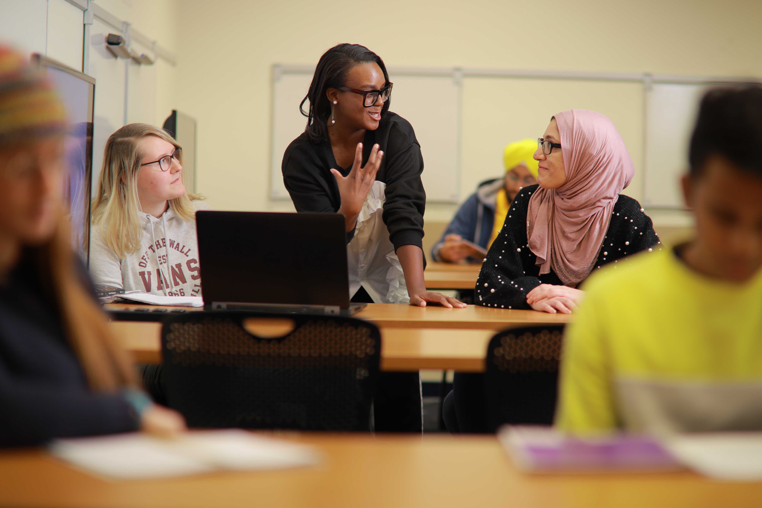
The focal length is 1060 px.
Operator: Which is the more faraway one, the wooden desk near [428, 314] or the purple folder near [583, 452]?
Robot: My answer is the wooden desk.
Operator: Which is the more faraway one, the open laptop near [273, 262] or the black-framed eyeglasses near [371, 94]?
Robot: My answer is the black-framed eyeglasses.
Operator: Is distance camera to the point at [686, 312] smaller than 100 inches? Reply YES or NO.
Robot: YES
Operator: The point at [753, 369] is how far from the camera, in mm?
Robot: It's 1571 millimetres away.
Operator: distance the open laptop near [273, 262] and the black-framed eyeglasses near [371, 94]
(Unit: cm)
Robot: Around 67.9 centimetres, point to point.
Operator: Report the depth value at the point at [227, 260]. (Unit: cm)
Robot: I'd estimate 241.0 centimetres.
